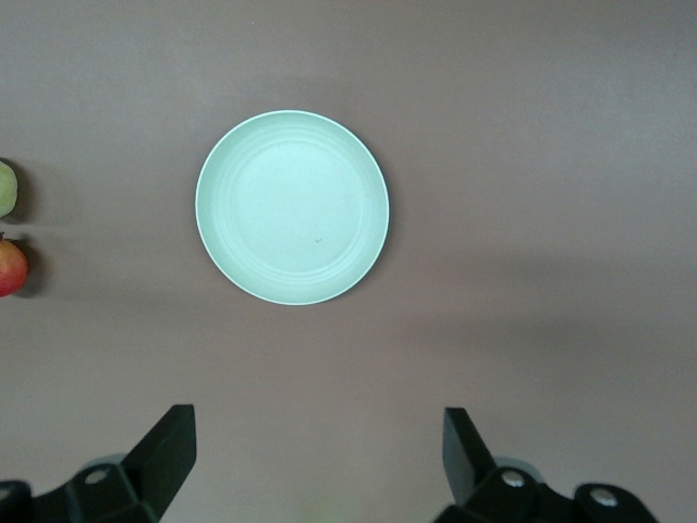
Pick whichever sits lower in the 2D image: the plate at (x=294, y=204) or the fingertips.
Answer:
the fingertips
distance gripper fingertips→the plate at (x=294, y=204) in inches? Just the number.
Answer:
15
